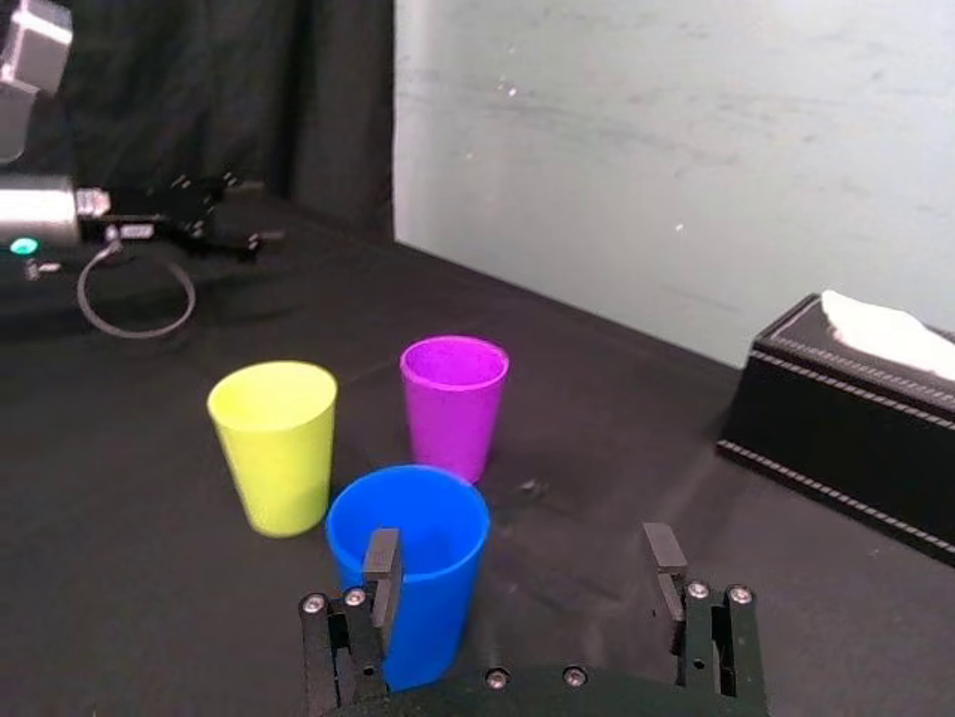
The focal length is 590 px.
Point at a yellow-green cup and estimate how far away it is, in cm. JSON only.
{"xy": [270, 410], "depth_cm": 33.5}
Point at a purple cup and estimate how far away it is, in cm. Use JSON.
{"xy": [452, 374], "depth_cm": 38.7}
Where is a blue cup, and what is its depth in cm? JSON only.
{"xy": [439, 514], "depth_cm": 26.8}
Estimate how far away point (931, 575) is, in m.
0.34
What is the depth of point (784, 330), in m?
0.39
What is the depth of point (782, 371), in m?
0.37
